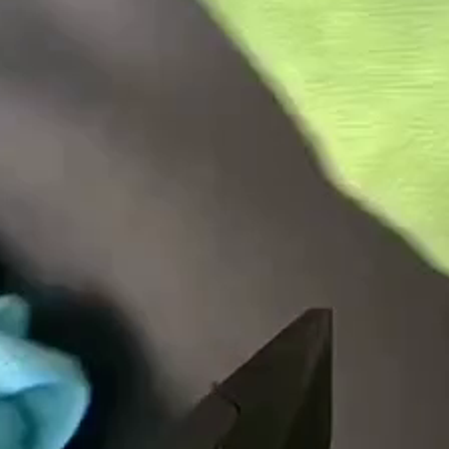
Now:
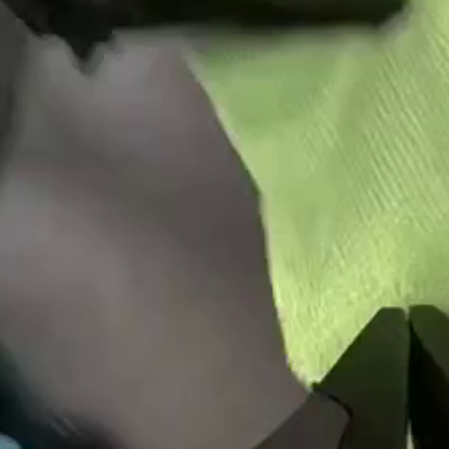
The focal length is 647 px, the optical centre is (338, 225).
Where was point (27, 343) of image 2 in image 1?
[20, 214]
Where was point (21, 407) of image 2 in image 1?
[22, 273]
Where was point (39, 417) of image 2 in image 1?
[41, 282]
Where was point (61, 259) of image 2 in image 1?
[44, 132]
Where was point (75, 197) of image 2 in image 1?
[52, 72]
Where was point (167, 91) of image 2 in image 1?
out of view
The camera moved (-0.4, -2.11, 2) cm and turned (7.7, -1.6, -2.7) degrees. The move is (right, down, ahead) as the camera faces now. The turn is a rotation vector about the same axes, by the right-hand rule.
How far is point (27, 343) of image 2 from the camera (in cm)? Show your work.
Match in image 1: (20, 214)
Lens distortion: small
Corrected for the turn = (20, 214) rotated by (-7.7, 1.6, 2.7) degrees = (39, 286)
Shift in y = 286 - 343 = -57 px
Pixels from centre = 286 - 225 = 61 px
Depth = (focal length · move down - pixels from centre · move ahead) / shift = (647 · (-2.11) - 61 · 2) / (-57) = (-1365.17 - 122) / (-57) = -1487.17 / (-57) = 26.1 cm
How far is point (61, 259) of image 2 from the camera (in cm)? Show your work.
Match in image 1: (44, 132)
Lens distortion: small
Corrected for the turn = (44, 132) rotated by (-7.7, 1.6, 2.7) degrees = (71, 207)
Shift in y = 207 - 259 = -52 px
Pixels from centre = 207 - 225 = -18 px
Depth = (focal length · move down - pixels from centre · move ahead) / shift = (647 · (-2.11) - (-18) · 2) / (-52) = (-1365.17 - (-36)) / (-52) = -1329.17 / (-52) = 25.6 cm
